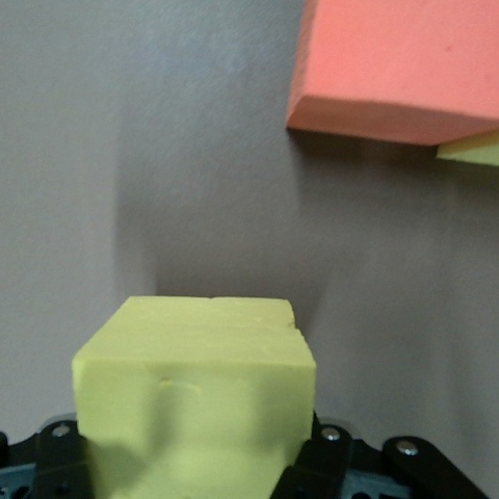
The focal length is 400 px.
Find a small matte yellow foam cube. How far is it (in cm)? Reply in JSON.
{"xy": [194, 387], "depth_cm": 10.1}
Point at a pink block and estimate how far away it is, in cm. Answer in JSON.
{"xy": [417, 72], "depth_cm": 10.8}
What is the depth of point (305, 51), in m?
0.126
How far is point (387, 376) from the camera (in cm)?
18.3
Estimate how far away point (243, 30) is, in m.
0.162
